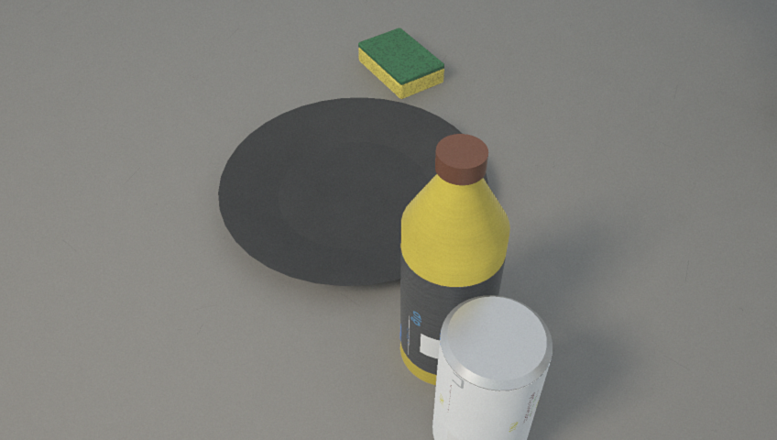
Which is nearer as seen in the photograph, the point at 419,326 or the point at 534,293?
the point at 419,326

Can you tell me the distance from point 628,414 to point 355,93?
1.442 feet

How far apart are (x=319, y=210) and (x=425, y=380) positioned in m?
0.198

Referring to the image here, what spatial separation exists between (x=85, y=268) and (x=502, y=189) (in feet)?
1.254

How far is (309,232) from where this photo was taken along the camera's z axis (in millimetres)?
627

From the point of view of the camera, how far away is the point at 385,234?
2.050 ft

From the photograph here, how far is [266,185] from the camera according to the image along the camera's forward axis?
0.663m

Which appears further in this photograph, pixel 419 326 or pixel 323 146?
pixel 323 146

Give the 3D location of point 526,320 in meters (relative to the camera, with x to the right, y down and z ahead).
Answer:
(0.082, 0.060, 0.419)

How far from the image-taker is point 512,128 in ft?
2.392

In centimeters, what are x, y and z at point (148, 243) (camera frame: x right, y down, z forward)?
(-21.4, 2.1, 62.5)

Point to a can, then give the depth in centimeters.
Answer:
[490, 370], 39.5 centimeters

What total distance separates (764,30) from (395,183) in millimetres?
524

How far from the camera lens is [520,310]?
0.424 m

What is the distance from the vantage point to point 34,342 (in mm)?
555

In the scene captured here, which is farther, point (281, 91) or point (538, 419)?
point (281, 91)

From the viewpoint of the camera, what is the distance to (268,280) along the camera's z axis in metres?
0.595

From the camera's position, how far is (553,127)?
730mm

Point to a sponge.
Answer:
[400,62]
